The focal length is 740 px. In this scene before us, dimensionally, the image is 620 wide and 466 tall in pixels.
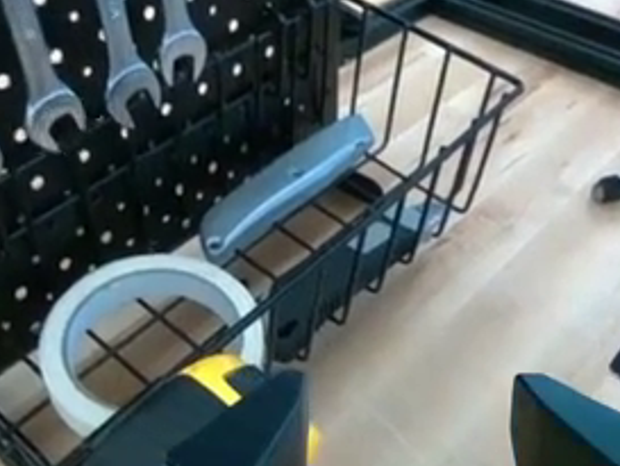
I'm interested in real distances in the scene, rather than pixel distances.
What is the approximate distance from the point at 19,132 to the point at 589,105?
1.456 ft

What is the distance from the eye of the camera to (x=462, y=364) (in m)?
0.399

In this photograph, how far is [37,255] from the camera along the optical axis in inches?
13.86

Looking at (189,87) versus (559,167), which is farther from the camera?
(559,167)

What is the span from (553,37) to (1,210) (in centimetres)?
49.0

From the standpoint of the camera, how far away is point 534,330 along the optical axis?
415mm

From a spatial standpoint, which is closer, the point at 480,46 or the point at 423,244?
the point at 423,244

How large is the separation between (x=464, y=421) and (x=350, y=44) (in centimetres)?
36.6

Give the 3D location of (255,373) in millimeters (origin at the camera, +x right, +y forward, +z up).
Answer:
(-18, 242, -47)

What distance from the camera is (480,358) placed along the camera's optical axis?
1.317 ft

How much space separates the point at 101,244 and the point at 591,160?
0.352 m

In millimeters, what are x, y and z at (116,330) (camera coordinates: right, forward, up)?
(-101, 388, -51)

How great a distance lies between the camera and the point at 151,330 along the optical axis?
39.0 centimetres

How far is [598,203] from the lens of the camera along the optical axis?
0.498 metres

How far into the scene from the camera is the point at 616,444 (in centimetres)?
7.6

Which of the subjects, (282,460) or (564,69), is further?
(564,69)

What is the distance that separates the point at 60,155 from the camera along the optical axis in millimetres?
337

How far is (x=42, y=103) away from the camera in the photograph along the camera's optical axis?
0.295m

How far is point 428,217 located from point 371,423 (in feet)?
0.422

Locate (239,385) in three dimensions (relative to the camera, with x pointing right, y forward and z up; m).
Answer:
(-0.022, 0.234, -0.049)

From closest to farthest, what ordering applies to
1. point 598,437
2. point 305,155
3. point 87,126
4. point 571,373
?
1. point 598,437
2. point 87,126
3. point 571,373
4. point 305,155

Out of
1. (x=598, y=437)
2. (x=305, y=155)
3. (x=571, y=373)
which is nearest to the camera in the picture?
(x=598, y=437)

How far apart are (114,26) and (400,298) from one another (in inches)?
8.83
